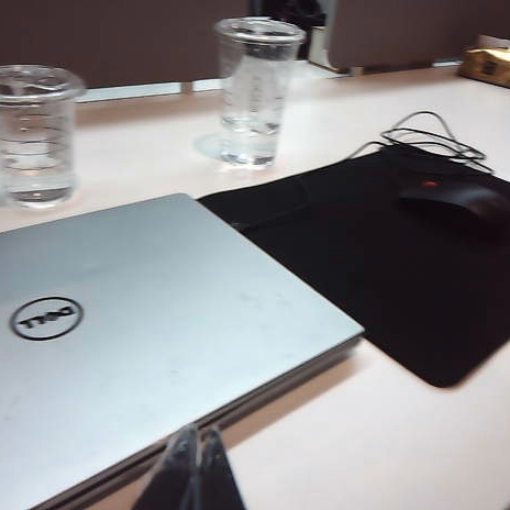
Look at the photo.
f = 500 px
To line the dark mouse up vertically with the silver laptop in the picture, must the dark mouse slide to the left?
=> yes
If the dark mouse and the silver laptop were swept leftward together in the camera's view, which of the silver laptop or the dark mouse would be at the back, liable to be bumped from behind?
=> the dark mouse
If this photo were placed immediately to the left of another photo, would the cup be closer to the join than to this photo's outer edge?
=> no
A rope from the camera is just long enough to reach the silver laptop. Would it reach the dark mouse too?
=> no
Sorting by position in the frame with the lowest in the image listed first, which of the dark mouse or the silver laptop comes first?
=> the silver laptop
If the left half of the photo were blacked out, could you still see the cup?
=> no
